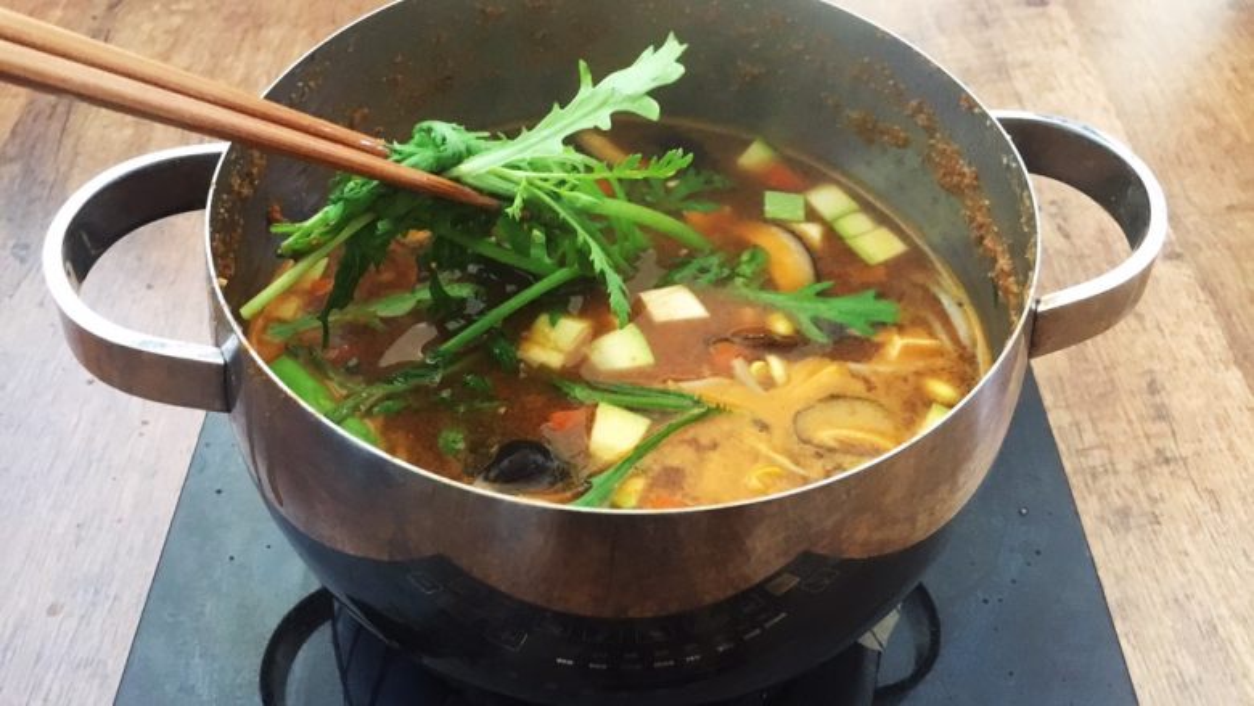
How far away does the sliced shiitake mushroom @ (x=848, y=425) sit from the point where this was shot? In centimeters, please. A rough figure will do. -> It's roughly 53 centimeters from the lens.
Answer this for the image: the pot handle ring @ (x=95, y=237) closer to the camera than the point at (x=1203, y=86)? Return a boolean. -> True
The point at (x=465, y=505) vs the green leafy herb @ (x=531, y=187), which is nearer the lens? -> Should be the point at (x=465, y=505).
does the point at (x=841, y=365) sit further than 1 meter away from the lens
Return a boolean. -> False
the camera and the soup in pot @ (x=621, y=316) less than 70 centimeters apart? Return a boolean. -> True
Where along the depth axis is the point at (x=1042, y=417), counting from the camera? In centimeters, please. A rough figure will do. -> Approximately 58 centimeters.
